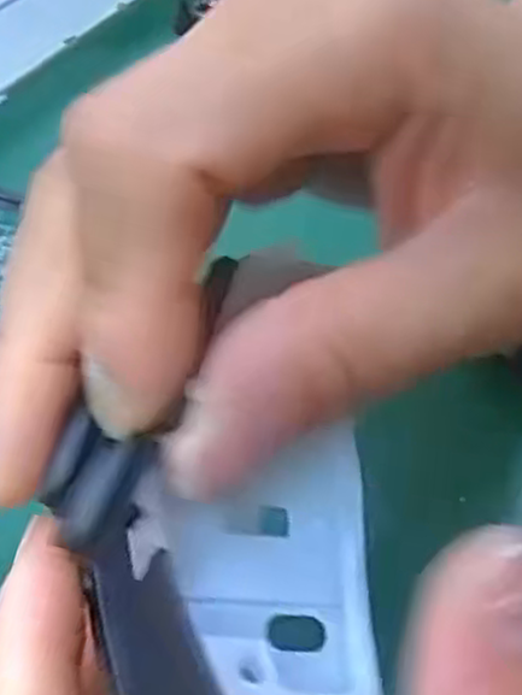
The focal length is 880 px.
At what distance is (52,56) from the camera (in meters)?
0.406

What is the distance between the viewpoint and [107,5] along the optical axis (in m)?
0.426

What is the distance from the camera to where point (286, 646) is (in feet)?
0.410

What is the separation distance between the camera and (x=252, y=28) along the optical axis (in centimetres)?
10.4

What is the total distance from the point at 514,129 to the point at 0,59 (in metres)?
0.341

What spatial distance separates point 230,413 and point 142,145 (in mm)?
39

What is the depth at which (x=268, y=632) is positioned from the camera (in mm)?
126

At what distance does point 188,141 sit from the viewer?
0.099 m

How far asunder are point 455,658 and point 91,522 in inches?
1.84

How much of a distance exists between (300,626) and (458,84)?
0.254 feet

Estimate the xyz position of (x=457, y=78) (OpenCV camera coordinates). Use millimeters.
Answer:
(27, -37, 115)

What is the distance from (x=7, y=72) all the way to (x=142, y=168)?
13.15 inches

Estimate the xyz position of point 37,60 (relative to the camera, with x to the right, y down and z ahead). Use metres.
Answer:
(-0.105, -0.136, 0.404)

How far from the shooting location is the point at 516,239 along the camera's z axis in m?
0.127

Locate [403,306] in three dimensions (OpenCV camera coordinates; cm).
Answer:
(2.1, -0.6, 12.8)

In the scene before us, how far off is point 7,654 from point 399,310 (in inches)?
2.80

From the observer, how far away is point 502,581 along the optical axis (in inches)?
4.35

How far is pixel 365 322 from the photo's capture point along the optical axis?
0.414 feet
